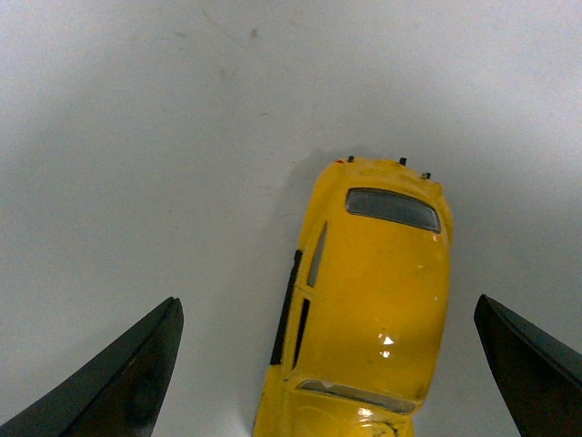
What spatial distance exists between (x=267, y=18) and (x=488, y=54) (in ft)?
0.28

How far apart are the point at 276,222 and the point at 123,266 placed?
0.06 meters

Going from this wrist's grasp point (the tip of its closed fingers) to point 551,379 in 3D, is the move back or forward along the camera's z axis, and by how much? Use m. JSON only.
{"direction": "back", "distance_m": 0.028}

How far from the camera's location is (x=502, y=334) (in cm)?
8.6

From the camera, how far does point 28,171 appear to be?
0.437 feet

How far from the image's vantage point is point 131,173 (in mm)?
133

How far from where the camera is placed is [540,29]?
0.457 feet

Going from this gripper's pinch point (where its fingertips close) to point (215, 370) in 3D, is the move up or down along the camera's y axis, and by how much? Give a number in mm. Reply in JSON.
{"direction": "down", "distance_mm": 29}

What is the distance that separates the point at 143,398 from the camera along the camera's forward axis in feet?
0.26

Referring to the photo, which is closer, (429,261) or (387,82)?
(429,261)

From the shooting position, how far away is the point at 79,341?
12.6 cm

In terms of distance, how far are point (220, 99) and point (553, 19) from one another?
132mm

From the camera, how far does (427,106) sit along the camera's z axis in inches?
5.33

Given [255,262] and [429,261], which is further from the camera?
[255,262]

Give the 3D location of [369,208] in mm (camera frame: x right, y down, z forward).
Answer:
(20, -4, 94)

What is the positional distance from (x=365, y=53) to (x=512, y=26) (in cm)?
5.9

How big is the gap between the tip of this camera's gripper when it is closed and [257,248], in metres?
0.04

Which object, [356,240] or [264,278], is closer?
[356,240]

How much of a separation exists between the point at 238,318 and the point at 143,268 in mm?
38

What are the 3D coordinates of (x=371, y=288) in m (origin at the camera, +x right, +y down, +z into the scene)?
(0.019, 0.015, 0.087)

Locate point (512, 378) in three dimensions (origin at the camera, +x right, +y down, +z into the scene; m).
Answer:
(0.052, 0.036, 0.084)

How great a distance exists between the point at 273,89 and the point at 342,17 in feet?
0.13

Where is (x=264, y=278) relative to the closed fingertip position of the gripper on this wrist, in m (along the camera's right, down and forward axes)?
(-0.018, -0.002, 0.025)

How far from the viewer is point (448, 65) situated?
13.7 centimetres

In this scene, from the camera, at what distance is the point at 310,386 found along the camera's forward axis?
0.09 meters
